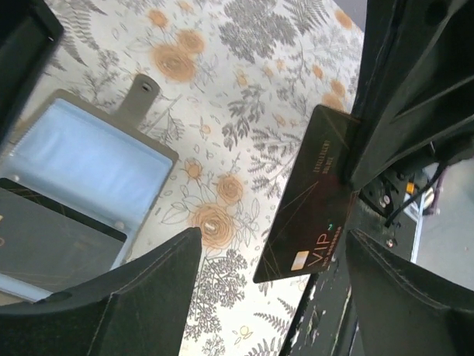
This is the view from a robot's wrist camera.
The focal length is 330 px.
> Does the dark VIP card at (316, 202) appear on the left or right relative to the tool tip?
right
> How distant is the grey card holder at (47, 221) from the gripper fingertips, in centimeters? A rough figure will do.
16
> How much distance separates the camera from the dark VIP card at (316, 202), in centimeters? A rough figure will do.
16
